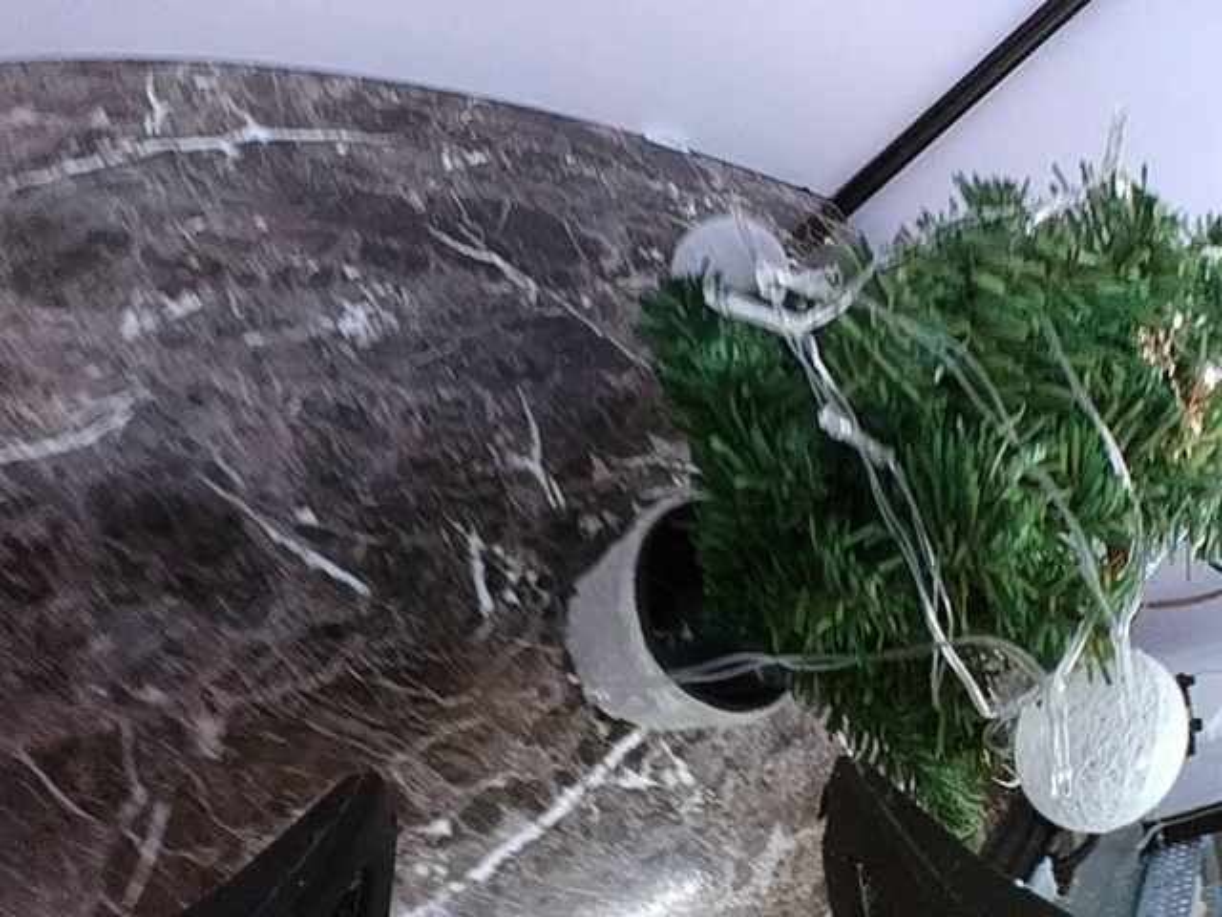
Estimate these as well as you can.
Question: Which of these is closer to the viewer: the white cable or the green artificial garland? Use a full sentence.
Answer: Of the white cable and the green artificial garland, the shallower in depth is the white cable.

